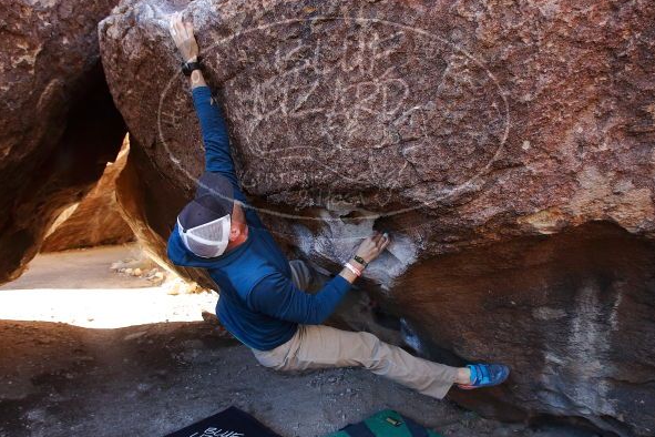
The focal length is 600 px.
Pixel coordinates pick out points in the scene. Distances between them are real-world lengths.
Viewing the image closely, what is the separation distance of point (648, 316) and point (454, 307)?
2.35 ft

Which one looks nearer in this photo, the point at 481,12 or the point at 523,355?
the point at 481,12

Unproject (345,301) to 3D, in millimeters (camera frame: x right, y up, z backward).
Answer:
(94, -436, -3159)

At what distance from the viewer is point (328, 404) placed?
10.6 ft

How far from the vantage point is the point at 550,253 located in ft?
7.01

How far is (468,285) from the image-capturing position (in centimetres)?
239

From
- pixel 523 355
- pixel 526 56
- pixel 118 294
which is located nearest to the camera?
pixel 526 56

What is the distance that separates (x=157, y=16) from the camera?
2.50 m

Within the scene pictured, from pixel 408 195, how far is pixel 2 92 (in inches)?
77.2

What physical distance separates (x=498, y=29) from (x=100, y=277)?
6.84 m

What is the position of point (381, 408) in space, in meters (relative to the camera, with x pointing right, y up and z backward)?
(0.29, -1.00, -3.14)

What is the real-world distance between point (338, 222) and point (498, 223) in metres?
0.70

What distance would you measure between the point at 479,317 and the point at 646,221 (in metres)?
0.82

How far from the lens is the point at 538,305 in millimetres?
2306

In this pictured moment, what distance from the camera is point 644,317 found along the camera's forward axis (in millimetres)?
2154

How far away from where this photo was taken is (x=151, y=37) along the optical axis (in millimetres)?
2503

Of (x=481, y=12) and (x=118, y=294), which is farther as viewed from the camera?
(x=118, y=294)

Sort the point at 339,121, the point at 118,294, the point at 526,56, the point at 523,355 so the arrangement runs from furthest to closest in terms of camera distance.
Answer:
the point at 118,294, the point at 523,355, the point at 339,121, the point at 526,56

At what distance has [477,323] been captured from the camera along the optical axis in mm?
2494

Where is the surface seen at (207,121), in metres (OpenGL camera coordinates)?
(-0.47, 0.38, -2.38)

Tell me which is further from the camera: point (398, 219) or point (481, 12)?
point (398, 219)

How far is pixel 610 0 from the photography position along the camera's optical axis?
1.67 m

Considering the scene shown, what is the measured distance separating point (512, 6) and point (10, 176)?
8.68 feet
